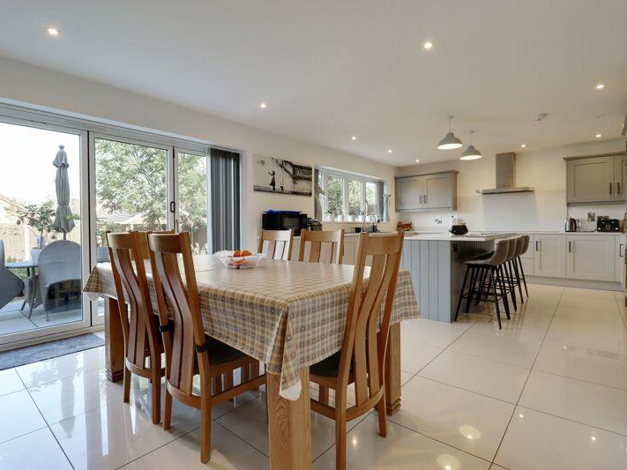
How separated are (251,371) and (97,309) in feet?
7.53

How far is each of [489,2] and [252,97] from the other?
2.32 m

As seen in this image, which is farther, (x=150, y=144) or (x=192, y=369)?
(x=150, y=144)

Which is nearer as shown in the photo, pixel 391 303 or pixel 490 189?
pixel 391 303

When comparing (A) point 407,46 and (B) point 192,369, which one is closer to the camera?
(B) point 192,369

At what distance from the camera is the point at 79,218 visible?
3.30 meters

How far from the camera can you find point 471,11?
2.22 m

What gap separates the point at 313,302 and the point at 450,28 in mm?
2303

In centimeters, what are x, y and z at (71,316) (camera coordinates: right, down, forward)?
(-244, 82, 332)

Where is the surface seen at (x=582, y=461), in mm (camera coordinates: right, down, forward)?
(1182, 997, 1497)

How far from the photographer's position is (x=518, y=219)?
6.62 metres

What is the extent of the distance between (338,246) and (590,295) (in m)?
4.62

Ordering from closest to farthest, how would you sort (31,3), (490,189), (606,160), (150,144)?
1. (31,3)
2. (150,144)
3. (606,160)
4. (490,189)

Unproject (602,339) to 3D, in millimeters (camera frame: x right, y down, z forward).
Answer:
(2598, 944, 3065)

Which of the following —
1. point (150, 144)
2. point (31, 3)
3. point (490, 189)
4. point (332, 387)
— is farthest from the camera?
point (490, 189)

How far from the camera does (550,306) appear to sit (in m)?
4.33

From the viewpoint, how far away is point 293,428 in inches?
47.6

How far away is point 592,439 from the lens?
5.42 ft

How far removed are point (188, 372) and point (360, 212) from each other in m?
6.04

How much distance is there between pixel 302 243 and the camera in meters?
2.70

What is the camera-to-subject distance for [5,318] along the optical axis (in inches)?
116

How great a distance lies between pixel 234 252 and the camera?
7.58 ft

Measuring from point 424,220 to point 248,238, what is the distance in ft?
15.5
